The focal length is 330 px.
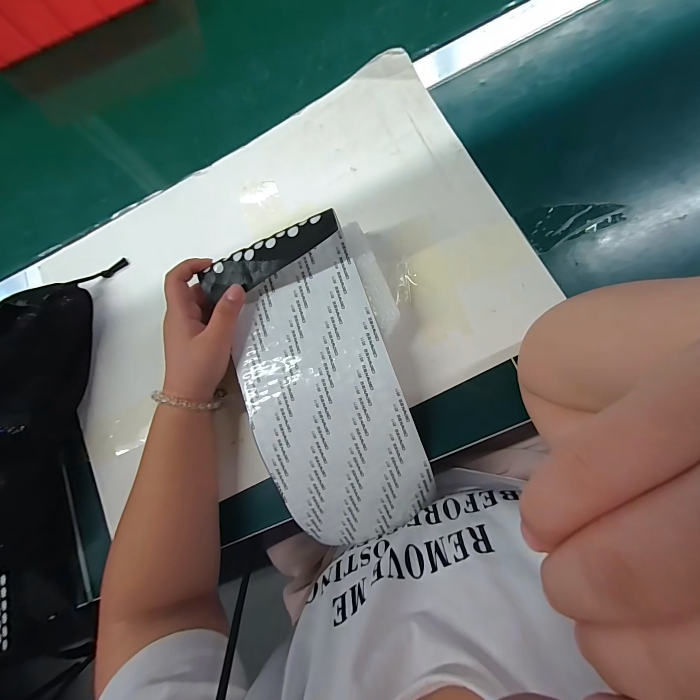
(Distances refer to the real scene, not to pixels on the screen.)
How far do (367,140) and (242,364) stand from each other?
0.270 metres

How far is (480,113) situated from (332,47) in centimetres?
19.8

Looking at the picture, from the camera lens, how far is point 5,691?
42.44 inches

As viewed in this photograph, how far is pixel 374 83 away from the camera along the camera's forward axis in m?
0.351

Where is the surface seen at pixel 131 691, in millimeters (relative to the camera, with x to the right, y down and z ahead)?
(-146, 227, 217)

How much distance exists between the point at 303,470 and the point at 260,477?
0.063m

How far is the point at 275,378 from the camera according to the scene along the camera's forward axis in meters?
0.288

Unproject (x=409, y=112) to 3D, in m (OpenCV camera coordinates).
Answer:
(0.062, -0.250, 0.345)

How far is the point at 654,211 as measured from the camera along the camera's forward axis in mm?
296

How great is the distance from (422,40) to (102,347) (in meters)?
0.500

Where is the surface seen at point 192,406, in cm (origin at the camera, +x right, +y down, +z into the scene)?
(-13.3, 4.8, 27.7)

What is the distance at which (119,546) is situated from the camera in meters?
0.269

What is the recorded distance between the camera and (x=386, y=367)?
0.892 ft

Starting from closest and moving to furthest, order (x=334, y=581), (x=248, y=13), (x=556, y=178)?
(x=334, y=581)
(x=556, y=178)
(x=248, y=13)

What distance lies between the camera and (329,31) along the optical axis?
0.392 metres

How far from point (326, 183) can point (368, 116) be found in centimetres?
8.7

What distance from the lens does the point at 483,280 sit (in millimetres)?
312

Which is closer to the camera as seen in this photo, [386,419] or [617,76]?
[386,419]

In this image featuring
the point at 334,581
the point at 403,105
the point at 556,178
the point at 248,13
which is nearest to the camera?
the point at 334,581

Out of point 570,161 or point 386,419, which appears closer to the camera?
point 386,419

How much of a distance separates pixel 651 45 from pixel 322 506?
0.546 m

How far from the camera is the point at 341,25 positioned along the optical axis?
15.26 inches

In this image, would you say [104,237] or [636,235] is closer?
[636,235]
